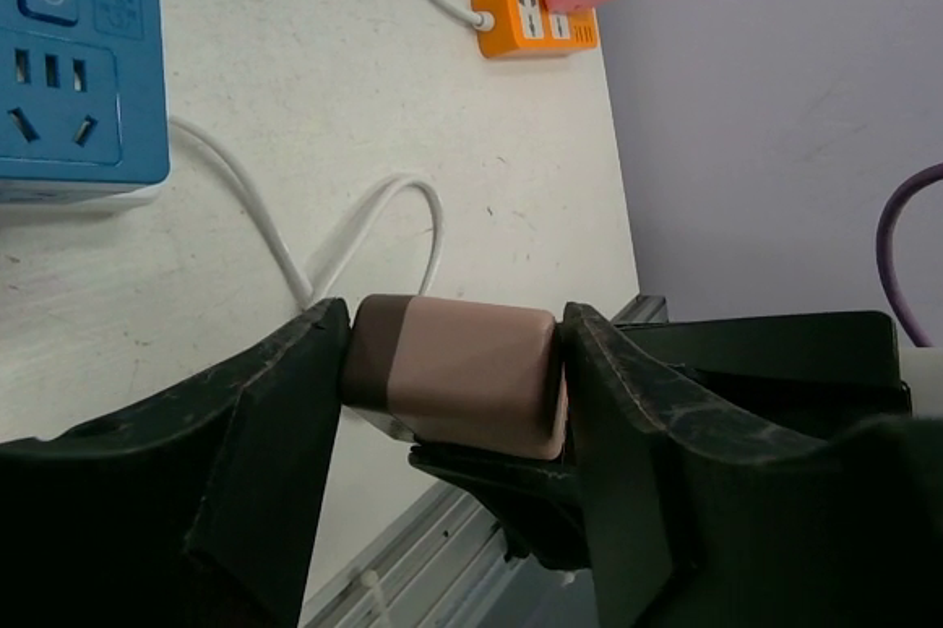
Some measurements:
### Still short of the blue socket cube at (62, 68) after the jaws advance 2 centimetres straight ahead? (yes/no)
yes

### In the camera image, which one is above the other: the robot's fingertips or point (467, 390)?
the robot's fingertips

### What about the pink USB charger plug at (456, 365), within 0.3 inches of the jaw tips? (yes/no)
no

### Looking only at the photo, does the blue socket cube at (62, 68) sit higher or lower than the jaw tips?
higher

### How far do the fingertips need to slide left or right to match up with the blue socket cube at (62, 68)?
9.9 centimetres left

